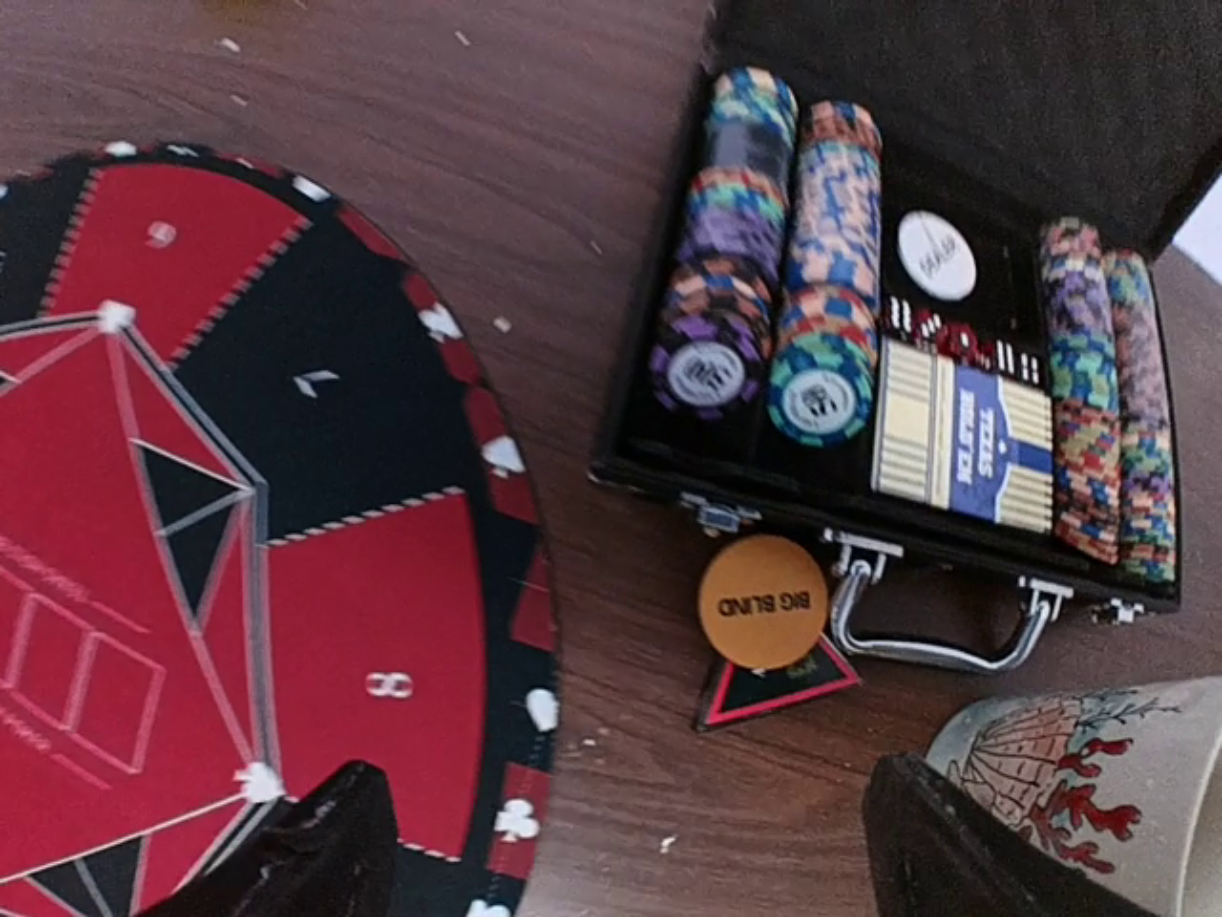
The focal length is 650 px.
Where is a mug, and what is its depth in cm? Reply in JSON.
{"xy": [1104, 778], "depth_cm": 13.1}
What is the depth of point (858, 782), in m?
0.221
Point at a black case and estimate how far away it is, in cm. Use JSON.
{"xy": [1028, 113], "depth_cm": 25.7}
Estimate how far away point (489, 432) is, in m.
0.233
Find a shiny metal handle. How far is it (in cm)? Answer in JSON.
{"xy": [1041, 610], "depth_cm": 22.6}
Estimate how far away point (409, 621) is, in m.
0.211
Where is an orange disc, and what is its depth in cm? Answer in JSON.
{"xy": [760, 587], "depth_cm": 22.1}
